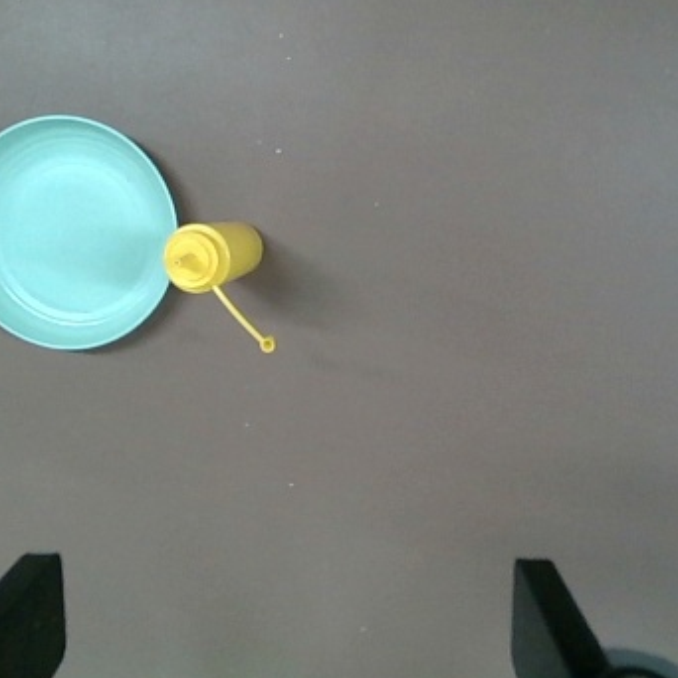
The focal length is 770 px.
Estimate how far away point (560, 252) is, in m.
0.65
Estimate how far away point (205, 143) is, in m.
0.66
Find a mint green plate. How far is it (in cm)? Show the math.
Pixel: (60, 225)
Endpoints: (46, 345), (77, 117)
Size in pixels = √((77 − 46)² + (345 − 117)²) = 230 px
Physical size ≈ 19.7 cm
Depth = focal length × physical size / size in pixels = 770 × 19.7 / 230 = 66.0 cm
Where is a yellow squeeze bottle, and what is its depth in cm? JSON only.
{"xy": [207, 254], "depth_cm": 51.3}
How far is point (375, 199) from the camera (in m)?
0.65
